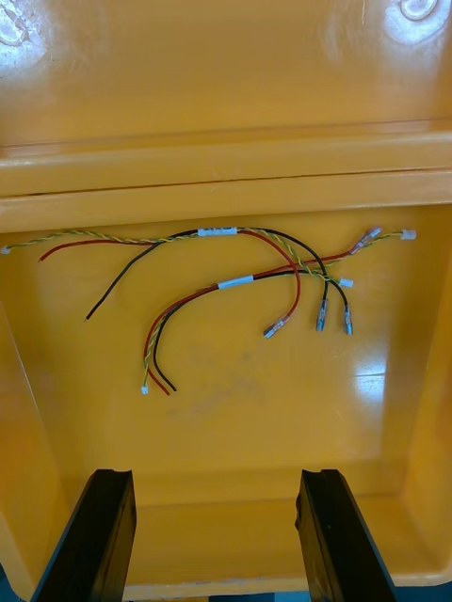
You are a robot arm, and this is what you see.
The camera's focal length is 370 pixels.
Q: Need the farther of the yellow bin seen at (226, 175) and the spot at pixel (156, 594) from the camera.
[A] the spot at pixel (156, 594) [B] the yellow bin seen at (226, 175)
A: A
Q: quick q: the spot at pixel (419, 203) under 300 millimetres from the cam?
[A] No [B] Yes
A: B
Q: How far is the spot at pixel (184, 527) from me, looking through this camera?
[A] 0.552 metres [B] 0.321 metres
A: B
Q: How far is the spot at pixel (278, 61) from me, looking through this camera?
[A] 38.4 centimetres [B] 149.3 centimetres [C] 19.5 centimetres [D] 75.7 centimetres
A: C
